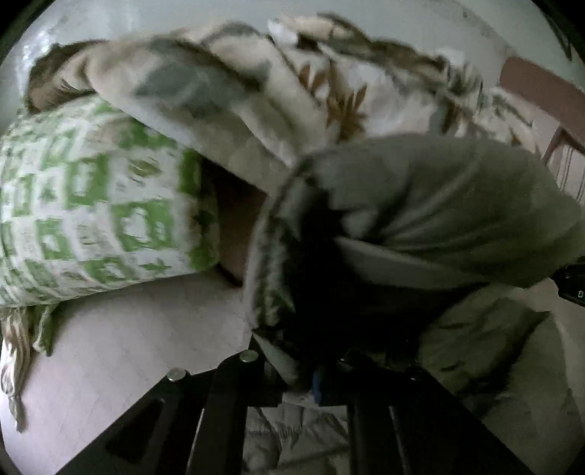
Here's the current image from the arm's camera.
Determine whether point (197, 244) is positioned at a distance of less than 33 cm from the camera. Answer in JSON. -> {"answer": true}
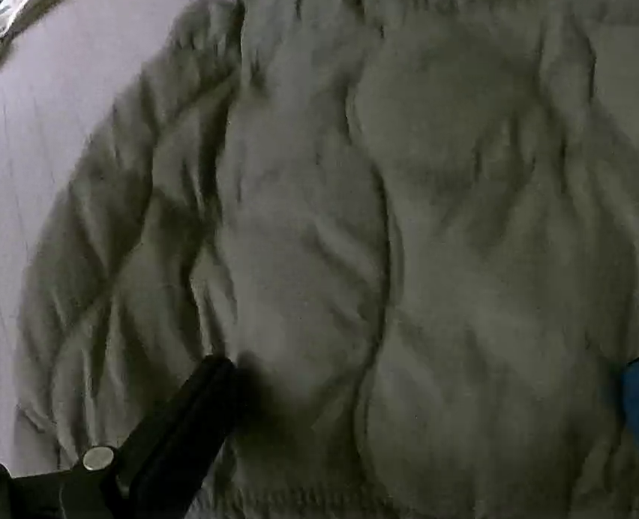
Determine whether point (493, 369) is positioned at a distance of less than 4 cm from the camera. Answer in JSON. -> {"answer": false}
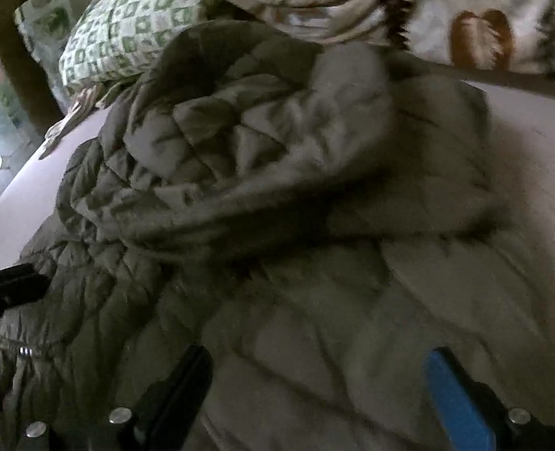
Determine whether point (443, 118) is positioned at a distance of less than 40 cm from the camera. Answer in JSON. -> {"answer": true}
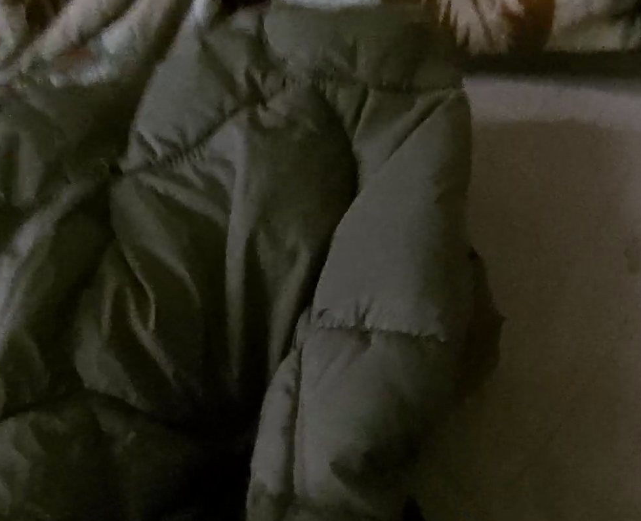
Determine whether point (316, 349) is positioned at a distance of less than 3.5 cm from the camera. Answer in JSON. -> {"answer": false}
